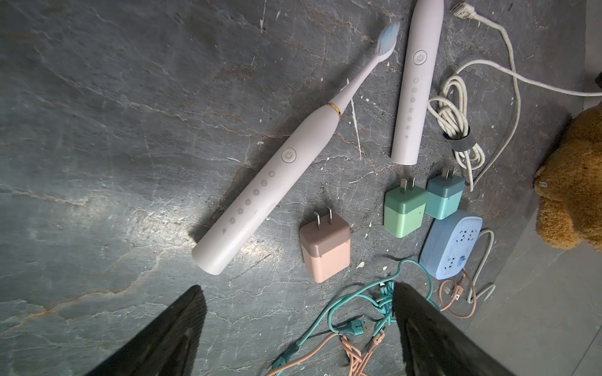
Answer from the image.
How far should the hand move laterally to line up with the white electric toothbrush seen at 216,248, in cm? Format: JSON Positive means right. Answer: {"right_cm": -5.4}
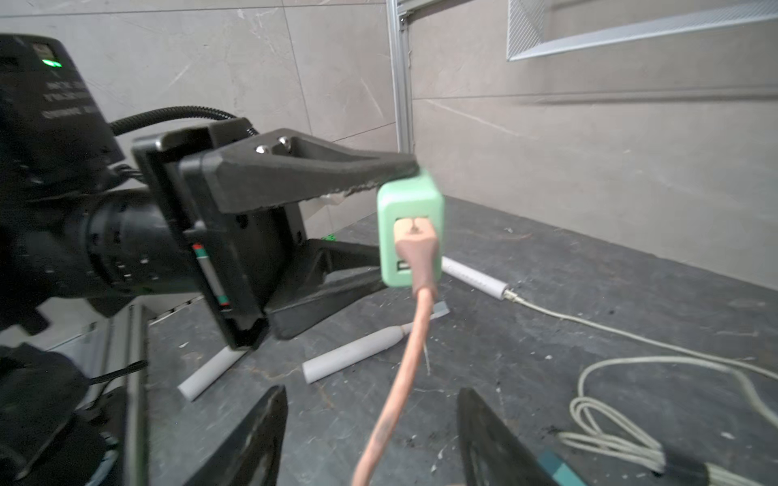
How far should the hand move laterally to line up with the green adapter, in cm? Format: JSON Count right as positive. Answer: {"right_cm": 1.2}
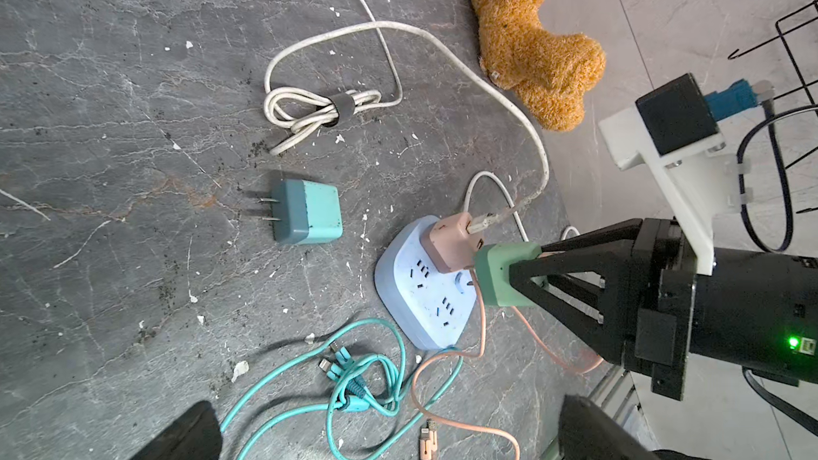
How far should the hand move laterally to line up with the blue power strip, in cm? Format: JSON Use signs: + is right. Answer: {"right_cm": 3.1}
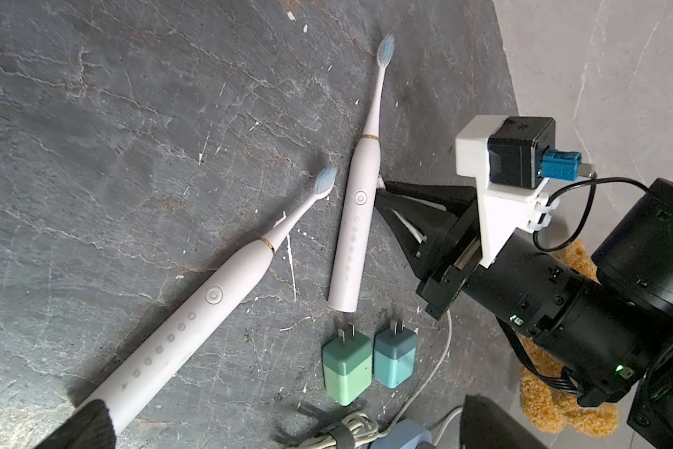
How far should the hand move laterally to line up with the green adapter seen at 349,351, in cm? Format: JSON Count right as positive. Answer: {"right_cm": 5.1}
